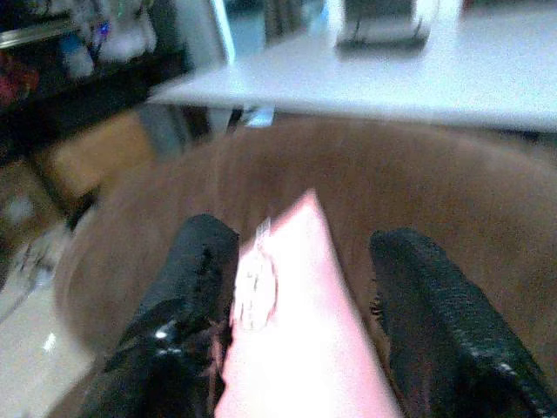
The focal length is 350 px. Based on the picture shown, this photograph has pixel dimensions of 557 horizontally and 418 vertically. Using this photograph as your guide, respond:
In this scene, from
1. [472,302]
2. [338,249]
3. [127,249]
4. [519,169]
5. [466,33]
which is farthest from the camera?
[466,33]

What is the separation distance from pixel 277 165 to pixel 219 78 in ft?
1.714

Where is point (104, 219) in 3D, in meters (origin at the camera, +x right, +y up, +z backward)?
(-0.279, -0.022, -0.562)

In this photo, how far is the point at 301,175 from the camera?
46.6cm

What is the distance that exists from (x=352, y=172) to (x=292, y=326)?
19.0 cm

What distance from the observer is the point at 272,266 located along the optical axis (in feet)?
1.384

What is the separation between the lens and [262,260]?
427mm

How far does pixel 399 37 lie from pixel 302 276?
1.877ft

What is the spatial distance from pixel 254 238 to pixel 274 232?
4.6 cm

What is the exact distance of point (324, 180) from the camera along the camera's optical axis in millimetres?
445

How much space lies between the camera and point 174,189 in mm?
552

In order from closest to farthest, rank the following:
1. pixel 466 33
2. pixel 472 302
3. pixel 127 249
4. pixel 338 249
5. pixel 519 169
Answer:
pixel 472 302 < pixel 519 169 < pixel 338 249 < pixel 127 249 < pixel 466 33

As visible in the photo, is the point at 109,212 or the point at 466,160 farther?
the point at 109,212

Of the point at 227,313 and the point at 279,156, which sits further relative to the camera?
the point at 279,156

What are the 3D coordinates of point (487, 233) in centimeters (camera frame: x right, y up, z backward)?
(18.7, -2.5, -31.4)

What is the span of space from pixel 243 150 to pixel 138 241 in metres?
0.215

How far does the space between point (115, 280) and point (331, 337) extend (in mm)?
350

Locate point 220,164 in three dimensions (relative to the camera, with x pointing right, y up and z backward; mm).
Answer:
(-89, 64, -540)

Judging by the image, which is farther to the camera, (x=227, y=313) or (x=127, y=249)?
(x=127, y=249)

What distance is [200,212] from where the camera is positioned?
1.767ft

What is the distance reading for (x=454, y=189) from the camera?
0.348 m

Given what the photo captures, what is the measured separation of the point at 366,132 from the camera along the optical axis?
44.6 centimetres

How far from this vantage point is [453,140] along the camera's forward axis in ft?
1.288
